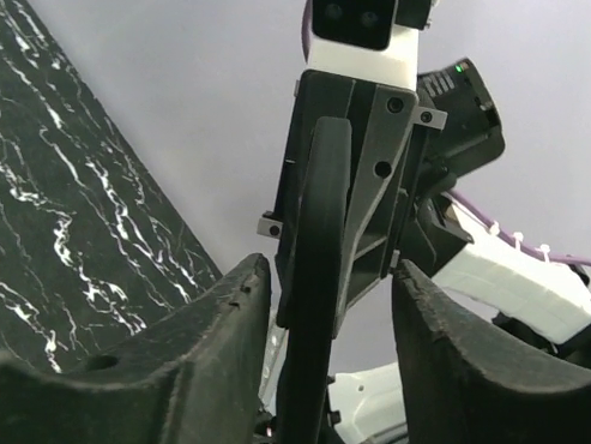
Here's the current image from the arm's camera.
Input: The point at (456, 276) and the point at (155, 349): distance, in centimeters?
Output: About 35.7 cm apart.
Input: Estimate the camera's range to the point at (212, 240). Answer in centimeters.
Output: Roughly 82.7 cm from the viewpoint.
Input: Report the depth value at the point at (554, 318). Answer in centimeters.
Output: That's 45.5 cm.
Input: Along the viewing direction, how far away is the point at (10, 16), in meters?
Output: Around 0.675 m.
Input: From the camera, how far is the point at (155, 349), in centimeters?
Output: Somewhere near 8.2 cm.
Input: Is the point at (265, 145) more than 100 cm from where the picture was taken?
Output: No.
